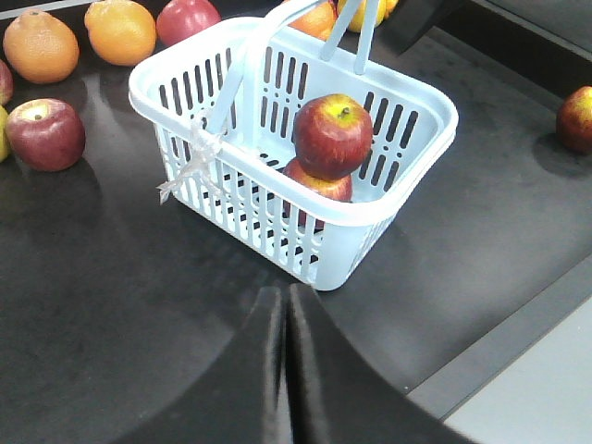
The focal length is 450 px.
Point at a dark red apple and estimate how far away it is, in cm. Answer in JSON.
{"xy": [574, 115], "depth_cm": 57.0}
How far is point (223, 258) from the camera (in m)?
0.460
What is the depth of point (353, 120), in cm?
39.8
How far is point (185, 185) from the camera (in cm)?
45.6
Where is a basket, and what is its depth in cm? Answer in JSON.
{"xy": [245, 73], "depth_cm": 30.8}
